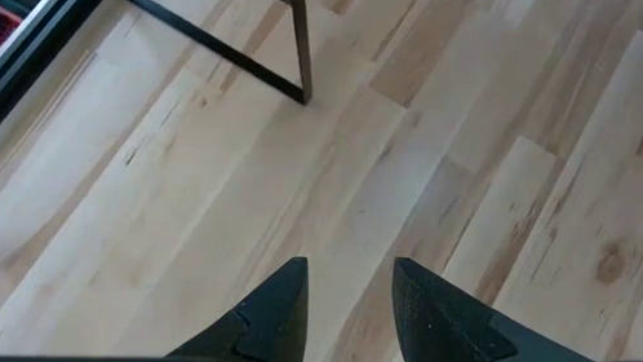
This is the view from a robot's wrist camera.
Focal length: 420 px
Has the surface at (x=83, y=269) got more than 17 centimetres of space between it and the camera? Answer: Yep
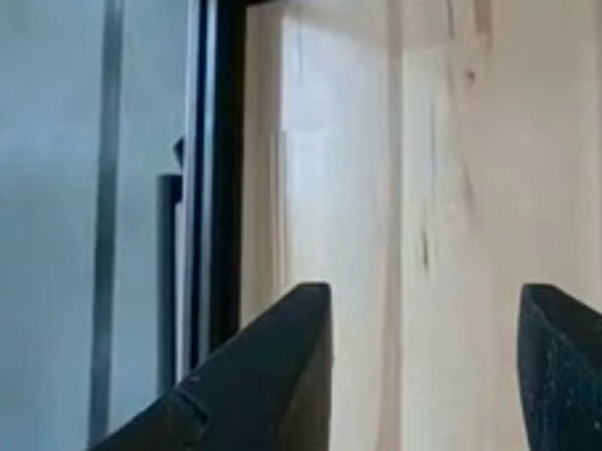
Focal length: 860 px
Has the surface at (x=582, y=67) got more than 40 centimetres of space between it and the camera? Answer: Nope
